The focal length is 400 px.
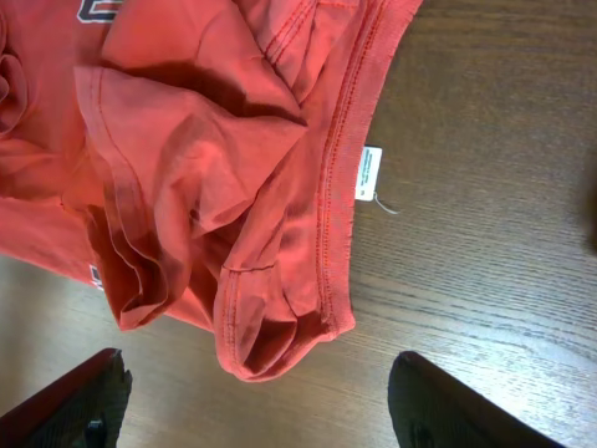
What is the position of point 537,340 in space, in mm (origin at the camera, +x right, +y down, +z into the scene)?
(148, 72, 265)

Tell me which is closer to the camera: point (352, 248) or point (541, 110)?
point (541, 110)

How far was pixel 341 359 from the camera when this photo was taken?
0.299 metres

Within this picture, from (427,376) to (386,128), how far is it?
0.183m

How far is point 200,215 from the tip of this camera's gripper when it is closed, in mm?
155

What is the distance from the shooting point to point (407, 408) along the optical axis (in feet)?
0.288

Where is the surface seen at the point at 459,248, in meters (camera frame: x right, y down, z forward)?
(0.097, 0.015, 0.256)

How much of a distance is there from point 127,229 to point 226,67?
0.125 metres

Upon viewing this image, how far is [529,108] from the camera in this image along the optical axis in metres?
0.225

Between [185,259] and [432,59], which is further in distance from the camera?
[185,259]

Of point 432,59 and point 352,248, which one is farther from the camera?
point 352,248

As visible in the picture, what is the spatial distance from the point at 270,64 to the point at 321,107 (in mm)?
42

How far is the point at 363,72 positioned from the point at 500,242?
0.418 feet

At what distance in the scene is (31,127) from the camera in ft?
0.881

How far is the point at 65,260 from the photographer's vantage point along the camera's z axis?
1.018ft

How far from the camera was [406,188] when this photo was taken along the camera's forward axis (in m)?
0.250

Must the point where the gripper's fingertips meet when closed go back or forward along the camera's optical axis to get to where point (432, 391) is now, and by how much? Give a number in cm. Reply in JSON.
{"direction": "back", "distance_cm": 1.8}

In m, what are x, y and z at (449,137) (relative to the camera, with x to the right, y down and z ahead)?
(0.084, -0.049, 0.236)

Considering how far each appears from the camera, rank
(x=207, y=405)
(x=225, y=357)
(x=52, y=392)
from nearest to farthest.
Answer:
(x=52, y=392)
(x=225, y=357)
(x=207, y=405)

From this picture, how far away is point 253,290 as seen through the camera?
0.832ft

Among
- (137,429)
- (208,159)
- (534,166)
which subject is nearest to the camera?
(208,159)

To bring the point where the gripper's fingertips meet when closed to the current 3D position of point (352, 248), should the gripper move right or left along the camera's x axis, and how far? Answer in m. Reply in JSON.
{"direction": "right", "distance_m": 0.045}

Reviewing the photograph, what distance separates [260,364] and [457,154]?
0.580 feet

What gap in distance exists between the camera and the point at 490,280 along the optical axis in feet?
0.850

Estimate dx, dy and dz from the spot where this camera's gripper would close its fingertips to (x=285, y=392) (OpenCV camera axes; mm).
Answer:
(-1, 99, 225)

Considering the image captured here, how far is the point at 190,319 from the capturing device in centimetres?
30.0
